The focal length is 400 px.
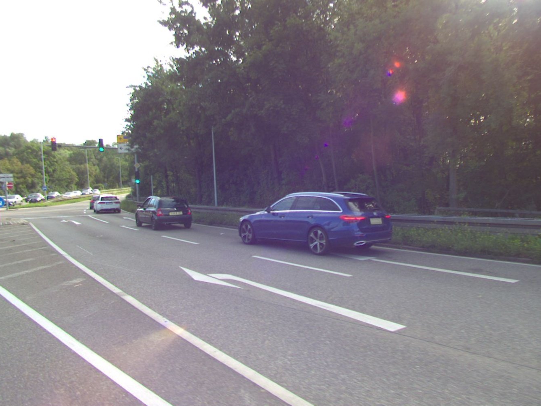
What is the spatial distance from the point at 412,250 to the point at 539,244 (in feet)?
9.02

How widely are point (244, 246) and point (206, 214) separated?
32.0 ft

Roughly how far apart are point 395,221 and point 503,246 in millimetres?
2258

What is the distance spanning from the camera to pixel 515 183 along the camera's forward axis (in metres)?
14.7

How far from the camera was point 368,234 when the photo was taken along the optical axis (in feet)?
27.7

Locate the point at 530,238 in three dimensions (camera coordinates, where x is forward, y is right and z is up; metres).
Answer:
(8.64, 5.59, -0.74)

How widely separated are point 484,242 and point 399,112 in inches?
413

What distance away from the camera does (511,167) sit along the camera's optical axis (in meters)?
13.6

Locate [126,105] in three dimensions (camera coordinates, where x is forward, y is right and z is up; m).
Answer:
(29.13, -10.37, 6.83)

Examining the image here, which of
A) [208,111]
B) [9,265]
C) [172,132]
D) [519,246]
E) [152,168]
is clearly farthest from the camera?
[152,168]

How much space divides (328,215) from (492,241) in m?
3.55

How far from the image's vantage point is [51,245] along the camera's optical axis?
13009mm

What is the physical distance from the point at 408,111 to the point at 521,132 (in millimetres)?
5369

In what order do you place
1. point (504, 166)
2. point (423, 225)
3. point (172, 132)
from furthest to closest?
point (172, 132) > point (504, 166) > point (423, 225)

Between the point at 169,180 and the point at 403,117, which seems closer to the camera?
the point at 403,117

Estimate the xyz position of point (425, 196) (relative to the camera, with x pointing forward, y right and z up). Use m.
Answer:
(21.69, 8.40, 0.33)

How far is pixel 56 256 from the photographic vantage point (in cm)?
1027

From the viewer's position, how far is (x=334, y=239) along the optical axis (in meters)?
9.01

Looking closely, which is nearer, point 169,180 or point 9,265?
point 9,265

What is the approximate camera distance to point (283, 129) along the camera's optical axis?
1588cm

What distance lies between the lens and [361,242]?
338 inches

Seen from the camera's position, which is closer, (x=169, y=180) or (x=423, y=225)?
(x=423, y=225)

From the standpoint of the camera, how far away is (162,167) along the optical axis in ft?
132
